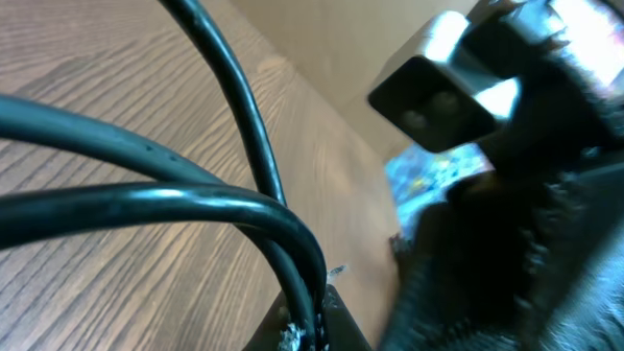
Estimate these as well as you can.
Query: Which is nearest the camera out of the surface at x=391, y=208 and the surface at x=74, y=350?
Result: The surface at x=74, y=350
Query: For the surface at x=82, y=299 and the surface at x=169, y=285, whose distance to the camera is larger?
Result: The surface at x=169, y=285
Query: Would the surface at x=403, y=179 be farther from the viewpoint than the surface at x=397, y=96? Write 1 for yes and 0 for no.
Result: 1
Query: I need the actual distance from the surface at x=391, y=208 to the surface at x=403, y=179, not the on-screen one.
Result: 30.4 centimetres
